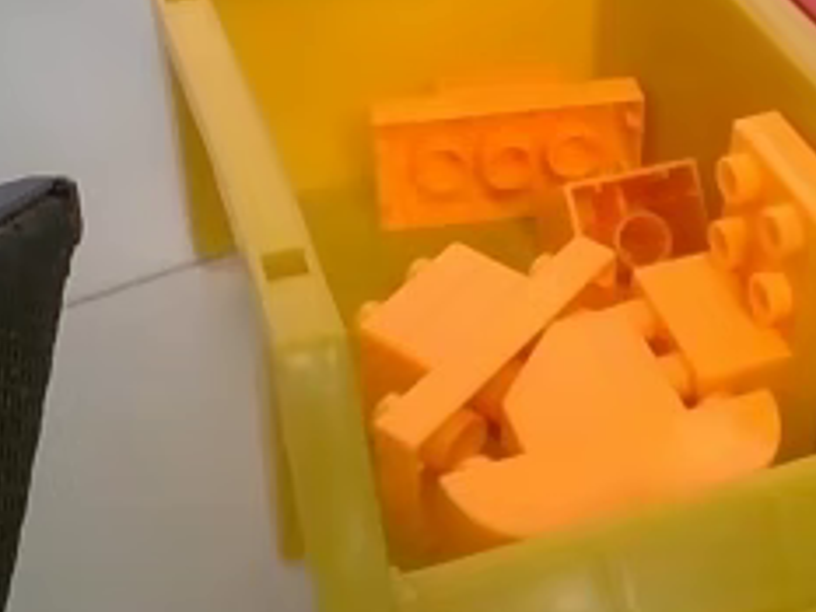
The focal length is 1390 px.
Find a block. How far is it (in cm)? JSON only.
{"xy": [467, 155], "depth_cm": 32.5}
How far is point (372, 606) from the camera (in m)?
0.203
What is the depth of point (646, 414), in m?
0.248
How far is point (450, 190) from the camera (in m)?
0.327
